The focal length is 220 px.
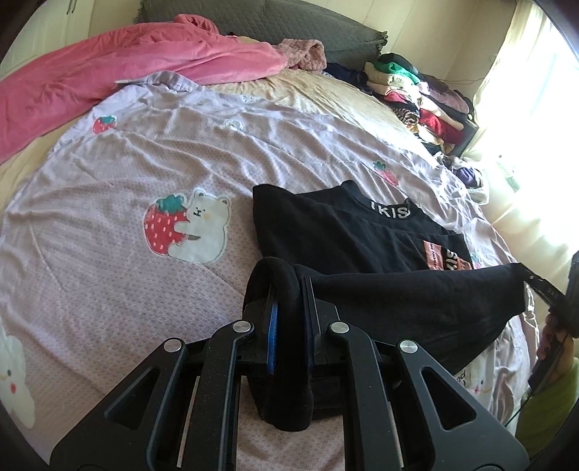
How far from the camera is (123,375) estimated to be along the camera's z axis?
0.334 ft

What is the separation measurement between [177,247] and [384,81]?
70.61 inches

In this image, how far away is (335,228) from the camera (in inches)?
8.96

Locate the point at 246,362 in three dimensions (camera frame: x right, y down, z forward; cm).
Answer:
(-1.4, 4.2, 6.2)

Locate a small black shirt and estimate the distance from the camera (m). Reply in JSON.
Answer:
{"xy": [347, 232], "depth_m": 0.229}

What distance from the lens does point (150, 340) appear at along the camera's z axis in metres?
0.129

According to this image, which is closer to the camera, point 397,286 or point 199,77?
point 397,286

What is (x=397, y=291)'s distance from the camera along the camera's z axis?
0.497 feet

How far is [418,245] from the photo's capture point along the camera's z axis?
0.933ft

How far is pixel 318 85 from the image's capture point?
964 mm

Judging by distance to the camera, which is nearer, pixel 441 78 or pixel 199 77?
pixel 199 77

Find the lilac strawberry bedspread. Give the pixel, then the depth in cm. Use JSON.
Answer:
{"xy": [144, 290], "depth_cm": 15.2}

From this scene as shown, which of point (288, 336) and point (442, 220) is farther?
point (442, 220)

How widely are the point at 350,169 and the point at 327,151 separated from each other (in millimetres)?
53

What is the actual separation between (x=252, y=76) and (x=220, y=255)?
0.773 meters

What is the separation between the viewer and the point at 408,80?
124.7cm

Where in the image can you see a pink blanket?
(108, 73)

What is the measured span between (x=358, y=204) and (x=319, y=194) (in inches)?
2.26

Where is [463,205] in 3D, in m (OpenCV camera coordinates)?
(0.502, -0.073, 0.498)

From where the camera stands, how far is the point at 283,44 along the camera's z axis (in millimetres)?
1123
